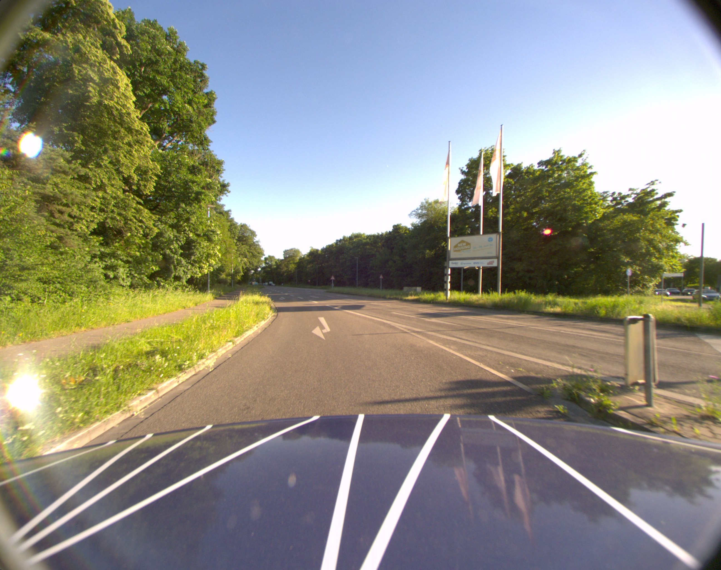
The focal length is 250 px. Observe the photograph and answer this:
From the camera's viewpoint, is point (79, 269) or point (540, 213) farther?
point (540, 213)

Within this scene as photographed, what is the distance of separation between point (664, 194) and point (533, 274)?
1671 centimetres

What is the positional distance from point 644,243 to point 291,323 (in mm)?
33945

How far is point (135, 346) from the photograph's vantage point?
569cm

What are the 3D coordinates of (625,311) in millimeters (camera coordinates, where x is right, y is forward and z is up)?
(10073, 9682, -889)

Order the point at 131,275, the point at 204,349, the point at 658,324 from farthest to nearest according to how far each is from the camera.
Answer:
the point at 131,275 > the point at 658,324 > the point at 204,349

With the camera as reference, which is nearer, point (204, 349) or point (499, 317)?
point (204, 349)

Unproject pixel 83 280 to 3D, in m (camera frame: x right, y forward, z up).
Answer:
(-11.64, 10.58, 0.31)

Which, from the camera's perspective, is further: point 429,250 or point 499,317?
point 429,250

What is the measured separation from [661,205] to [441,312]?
112 feet

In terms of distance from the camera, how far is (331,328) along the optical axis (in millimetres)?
9732

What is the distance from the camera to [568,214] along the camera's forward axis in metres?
26.4

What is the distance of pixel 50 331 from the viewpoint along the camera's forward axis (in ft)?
23.7

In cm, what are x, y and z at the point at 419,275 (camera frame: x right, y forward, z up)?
(1042, 4574, 213)

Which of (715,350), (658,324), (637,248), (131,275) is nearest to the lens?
(715,350)

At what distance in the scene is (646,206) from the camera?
28.4 m

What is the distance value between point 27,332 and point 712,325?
1915 cm

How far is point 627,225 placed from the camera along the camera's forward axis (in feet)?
83.6

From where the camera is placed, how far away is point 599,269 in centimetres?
2600

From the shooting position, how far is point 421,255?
4210cm

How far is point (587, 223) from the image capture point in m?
27.1

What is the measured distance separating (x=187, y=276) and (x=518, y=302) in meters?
21.6

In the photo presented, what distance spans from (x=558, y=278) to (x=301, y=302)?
28445mm
